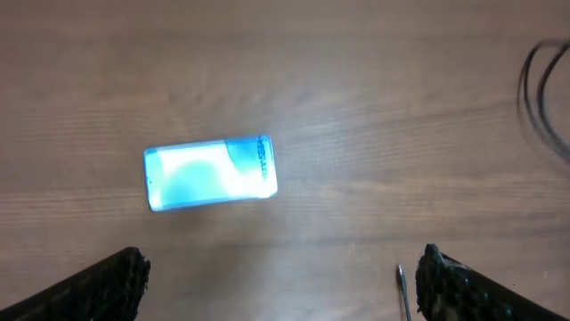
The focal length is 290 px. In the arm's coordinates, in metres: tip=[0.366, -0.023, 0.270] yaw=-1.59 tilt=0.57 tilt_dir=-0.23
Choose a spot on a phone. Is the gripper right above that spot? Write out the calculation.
Phone: pixel (202, 173)
Where the gripper would land: (256, 209)
Offset right in the image ≈ -0.067 m
Offset up in the image ≈ 0.045 m
Image right, in the arm's axes = (cos(yaw), sin(yaw)) = (cos(-1.59), sin(-1.59)) = (-0.019, -1.000)
Image up, in the arm's axes = (-sin(yaw), cos(yaw)) = (1.000, -0.019)
Move = offset right · image right + offset up · image up = -0.067 · (-0.019, -1.000) + 0.045 · (1.000, -0.019) = (0.046, 0.066) m
New position = tip + move = (0.366, -0.023) + (0.046, 0.066) = (0.412, 0.043) m
Distance to move = √(0.046² + 0.066²) = 0.080 m
Lined up (within 0.02 m)? 0.080 ≥ 0.02, so no
